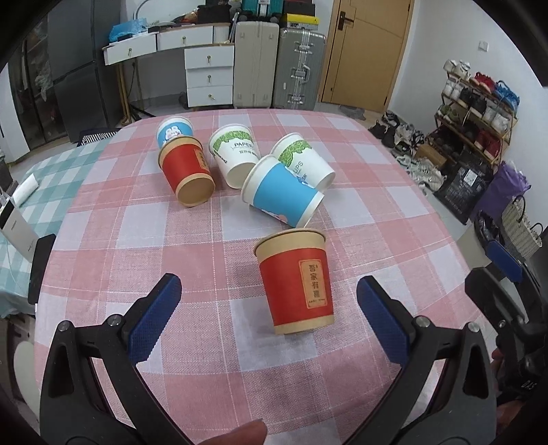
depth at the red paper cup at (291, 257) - 168mm
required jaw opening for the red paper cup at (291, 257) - 56mm
